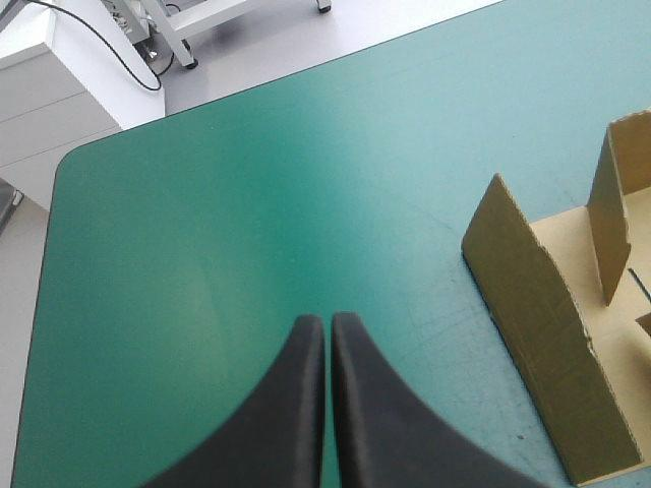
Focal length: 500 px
### Point [26, 444] or point [40, 321], farther from camera?
point [40, 321]

### Which of point [231, 265] and point [70, 130] is at the greater distance from the camera?
point [70, 130]

### What's the camera's distance to point [211, 90] in mm?
about 1884 millimeters

